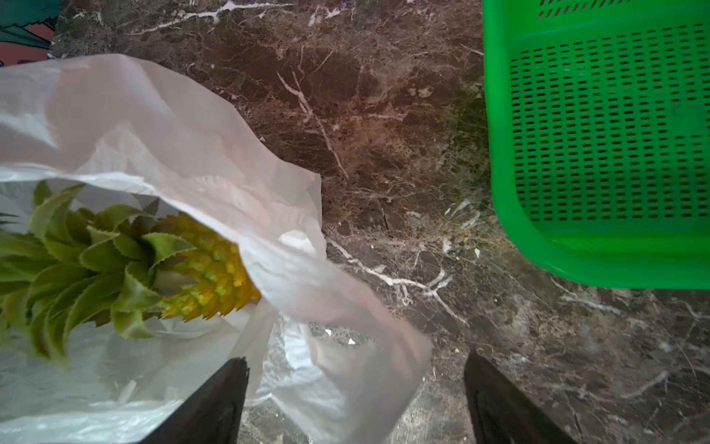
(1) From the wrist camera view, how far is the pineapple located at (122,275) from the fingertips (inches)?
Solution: 6.5
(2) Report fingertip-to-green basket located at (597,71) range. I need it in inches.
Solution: 13.7
